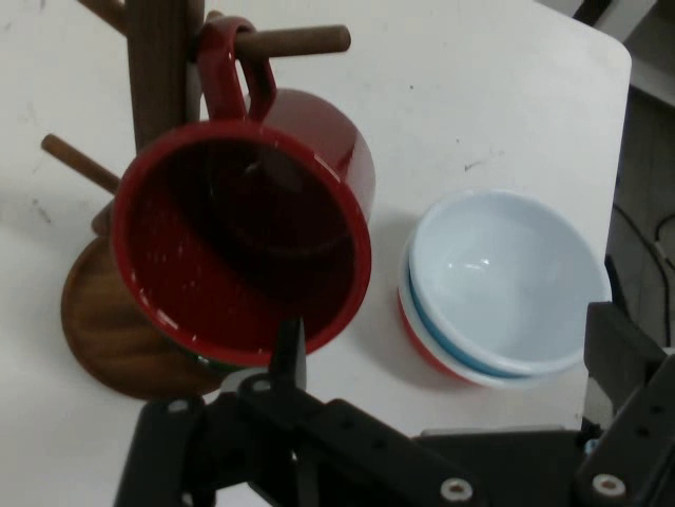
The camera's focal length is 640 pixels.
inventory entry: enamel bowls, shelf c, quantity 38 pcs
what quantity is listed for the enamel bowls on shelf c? the entry lists 38 pcs.
How far from the camera would you say the glossy red enamel mug located at (x=248, y=231) is (inches)? Answer in JSON. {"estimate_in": 12.5}
checking depth order, the spot at pixel (x=109, y=354) or the spot at pixel (x=200, y=52) nearer the camera? Answer in JSON. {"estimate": "spot at pixel (x=200, y=52)"}
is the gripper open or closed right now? it's open, with its two fingers spread well apart.
Range to the spot at pixel (x=572, y=361) (inches)? Answer in JSON. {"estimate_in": 15.9}
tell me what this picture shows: it's a view down past a black gripper at a white table, where a red mug hangs on a wooden stand next to some stacked bowls with a white one on top.
Distance, the spot at pixel (x=193, y=226) to the glossy red enamel mug located at (x=248, y=231) (inches)? Answer in JSON. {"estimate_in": 1.3}
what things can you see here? there's a red mug, a wooden mug stand, a stack of small bowls, a white table, some dark cables and a black gripper.
